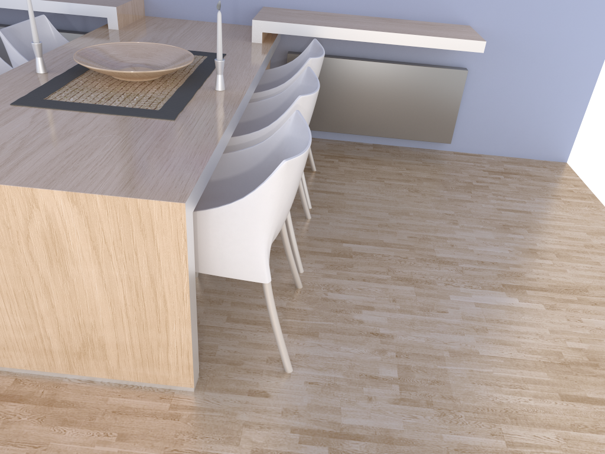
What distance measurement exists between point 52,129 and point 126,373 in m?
0.84

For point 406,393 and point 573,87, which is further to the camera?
point 573,87

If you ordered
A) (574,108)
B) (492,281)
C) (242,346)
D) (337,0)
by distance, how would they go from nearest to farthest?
(242,346)
(492,281)
(337,0)
(574,108)

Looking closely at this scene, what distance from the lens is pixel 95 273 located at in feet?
4.95

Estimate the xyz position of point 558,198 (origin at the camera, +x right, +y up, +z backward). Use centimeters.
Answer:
(156, 17, -319)

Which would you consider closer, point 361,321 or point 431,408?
point 431,408

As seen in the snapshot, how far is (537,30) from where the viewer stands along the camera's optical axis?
3.26 metres

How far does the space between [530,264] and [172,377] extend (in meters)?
1.78

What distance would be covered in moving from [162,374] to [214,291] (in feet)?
1.76

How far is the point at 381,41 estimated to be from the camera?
9.57 ft

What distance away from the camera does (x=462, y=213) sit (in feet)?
9.62

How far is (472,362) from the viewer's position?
195 centimetres

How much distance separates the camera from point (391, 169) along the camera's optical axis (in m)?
3.36

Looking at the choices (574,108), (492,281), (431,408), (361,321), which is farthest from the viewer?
(574,108)

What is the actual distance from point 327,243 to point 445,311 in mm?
668

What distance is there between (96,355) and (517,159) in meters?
3.06

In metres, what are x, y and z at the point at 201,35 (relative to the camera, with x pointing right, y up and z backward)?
(-0.58, 1.10, -3.02)

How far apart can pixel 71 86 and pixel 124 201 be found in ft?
3.19

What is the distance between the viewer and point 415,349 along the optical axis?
1.99 meters

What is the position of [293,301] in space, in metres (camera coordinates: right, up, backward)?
(-0.04, -0.31, -2.17)

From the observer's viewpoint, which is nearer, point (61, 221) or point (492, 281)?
point (61, 221)

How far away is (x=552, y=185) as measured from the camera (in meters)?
3.34

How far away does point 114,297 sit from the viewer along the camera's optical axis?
61.1 inches
